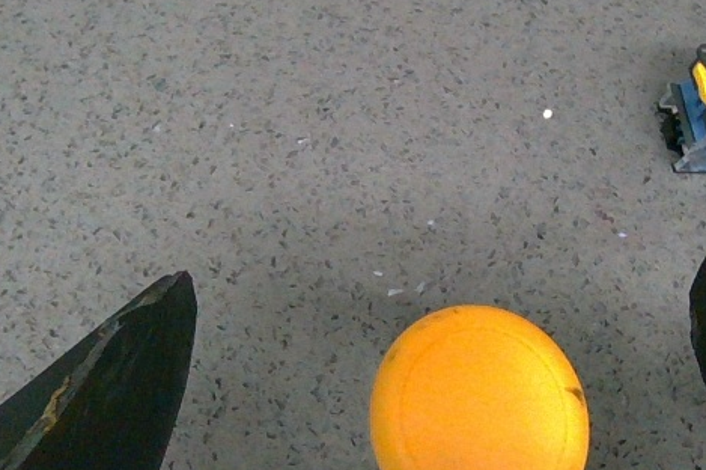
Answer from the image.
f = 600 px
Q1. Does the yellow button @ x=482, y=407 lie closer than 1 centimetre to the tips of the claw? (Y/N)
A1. N

